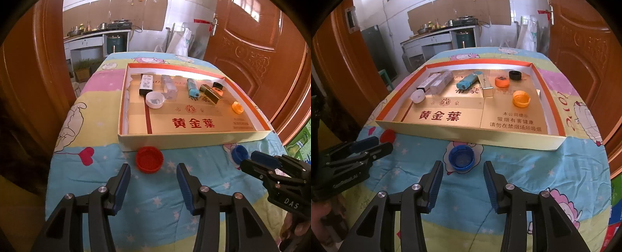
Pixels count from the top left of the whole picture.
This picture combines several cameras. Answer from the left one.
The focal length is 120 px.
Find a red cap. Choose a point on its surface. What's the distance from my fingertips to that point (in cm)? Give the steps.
Where the fingertips would meet: pixel (154, 166), depth ≈ 13.1 cm
Red cap: pixel (149, 159), depth ≈ 13.4 cm
Forward = object depth - fingertip depth = 13.4 - 13.1 = 0.3 cm
Right of the fingertips ≈ -0.6 cm
Down from the fingertips ≈ -0.7 cm
Straight-line distance = sqrt(forward^2 + right^2 + down^2) = sqrt(0.3^2 + (-0.6)^2 + (-0.7)^2) = 1.0 cm
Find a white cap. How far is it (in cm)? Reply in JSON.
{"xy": [155, 100], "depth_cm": 19.0}
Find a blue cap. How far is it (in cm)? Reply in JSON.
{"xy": [240, 154], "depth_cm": 15.2}
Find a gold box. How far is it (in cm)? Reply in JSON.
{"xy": [211, 94], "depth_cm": 22.1}
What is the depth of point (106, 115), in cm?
17.3
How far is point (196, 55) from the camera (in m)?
1.263
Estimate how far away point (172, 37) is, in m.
1.182
